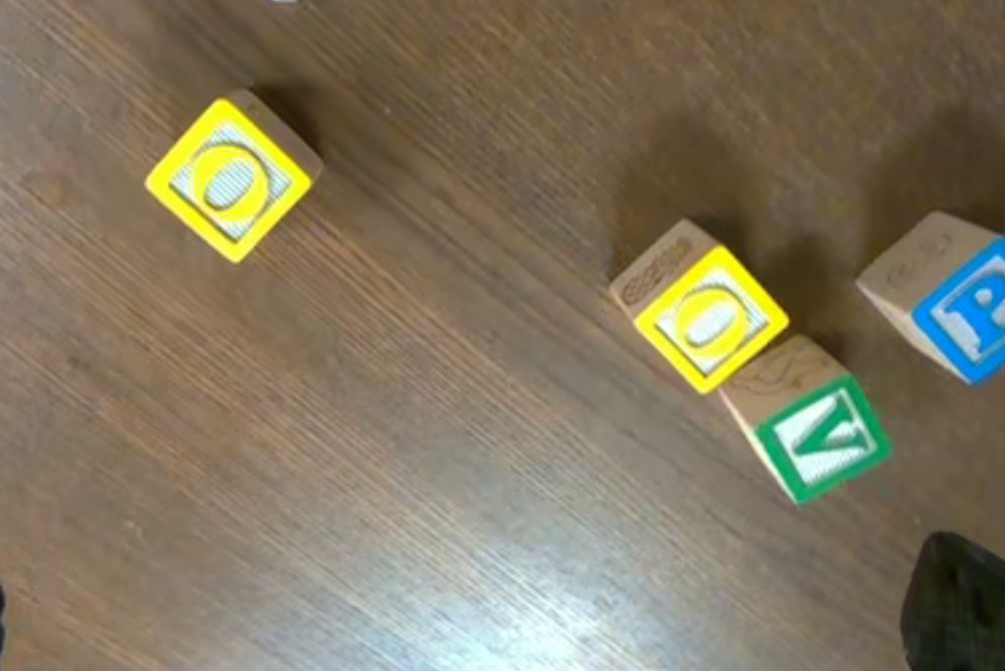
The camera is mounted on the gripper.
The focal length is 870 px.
Q: How broad is the yellow cube seen at (688,295)?
A: 0.039 m.
Q: Depth reading at the yellow cube seen at (688,295)?
A: 0.223 m.
